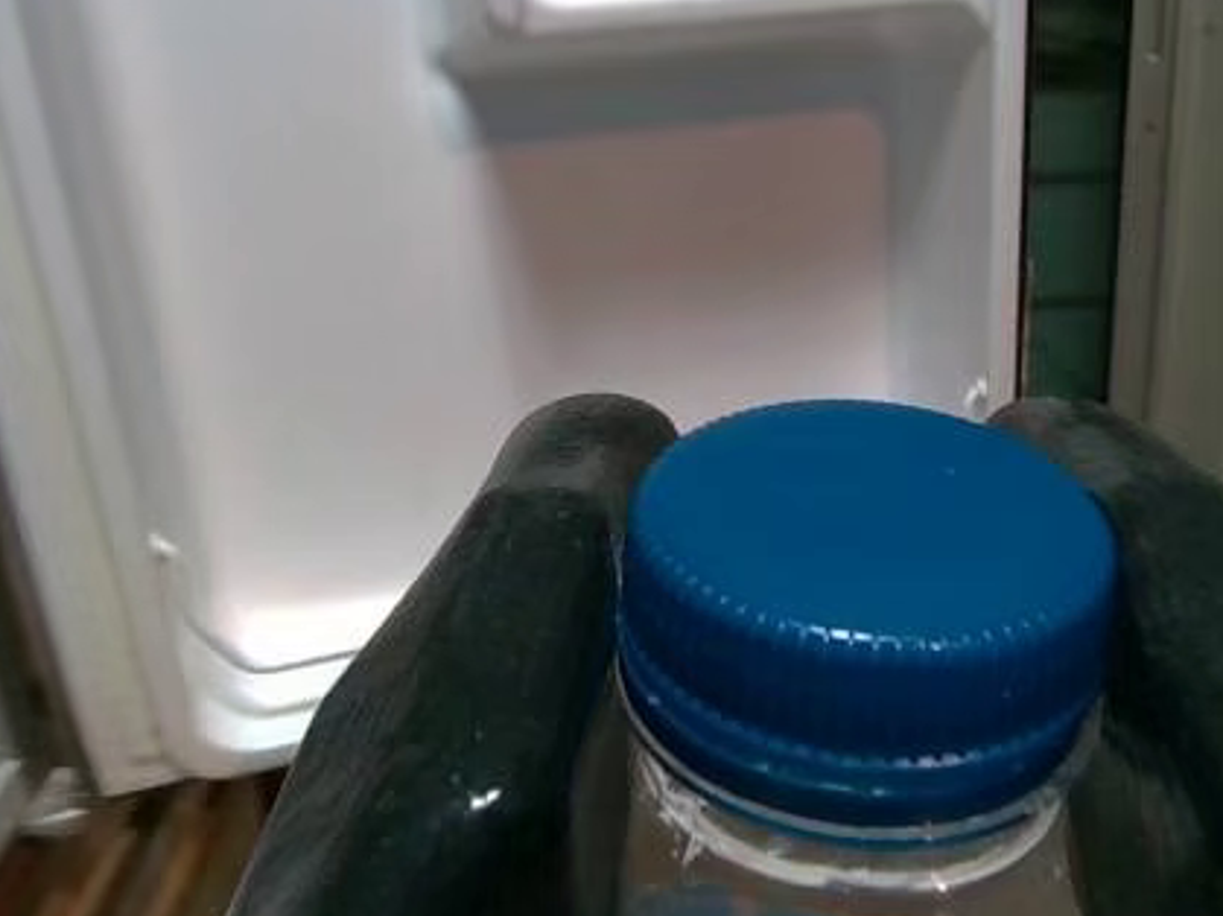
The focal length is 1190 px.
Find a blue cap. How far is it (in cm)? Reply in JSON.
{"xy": [868, 587], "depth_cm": 6.3}
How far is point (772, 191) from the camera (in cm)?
45.8
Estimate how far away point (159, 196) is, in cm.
38.5
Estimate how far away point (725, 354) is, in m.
0.48
